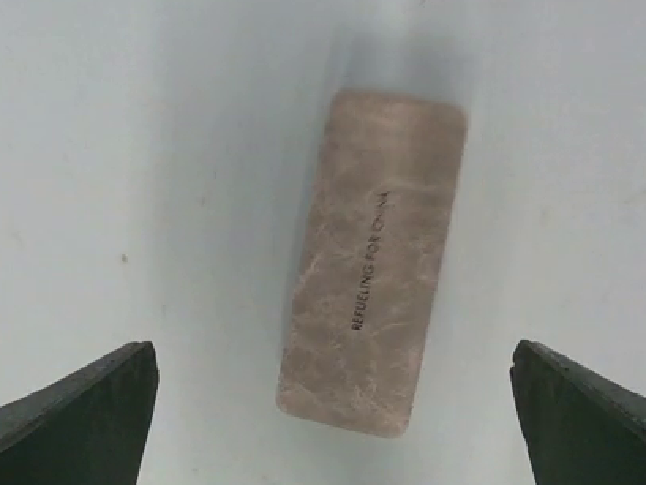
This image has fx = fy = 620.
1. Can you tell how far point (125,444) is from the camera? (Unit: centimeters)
about 12.7 cm
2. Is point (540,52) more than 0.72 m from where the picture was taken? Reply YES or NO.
NO
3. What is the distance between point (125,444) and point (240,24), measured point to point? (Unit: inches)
about 10.4 in
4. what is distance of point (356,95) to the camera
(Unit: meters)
about 0.300 m
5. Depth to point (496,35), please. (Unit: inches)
about 12.4 in
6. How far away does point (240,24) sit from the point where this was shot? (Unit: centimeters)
about 33.8 cm
